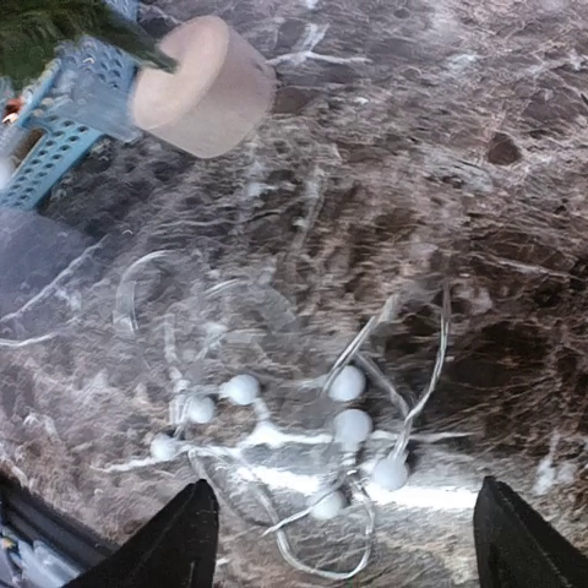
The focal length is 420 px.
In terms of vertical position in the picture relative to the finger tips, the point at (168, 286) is further up.
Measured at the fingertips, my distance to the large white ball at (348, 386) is 0.096 meters.
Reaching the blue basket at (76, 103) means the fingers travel 0.185 meters to the left, 0.108 meters up and 0.198 meters forward.
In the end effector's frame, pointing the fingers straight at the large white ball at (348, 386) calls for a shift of 0.001 meters to the right and 0.032 meters down.
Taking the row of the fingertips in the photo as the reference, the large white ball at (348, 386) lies above it.
